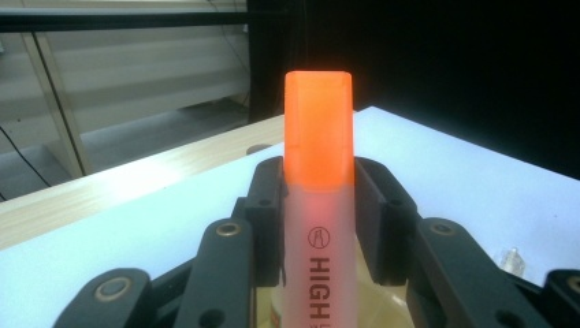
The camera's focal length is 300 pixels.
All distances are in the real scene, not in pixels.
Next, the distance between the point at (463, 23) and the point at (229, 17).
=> Somewhere around 776mm.
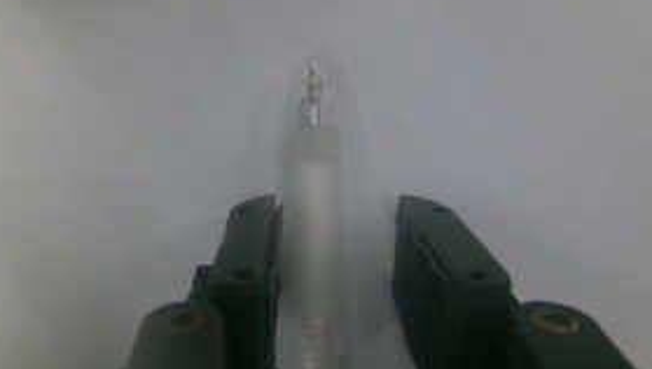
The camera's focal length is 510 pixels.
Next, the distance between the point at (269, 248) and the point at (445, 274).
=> Somewhere around 27mm.
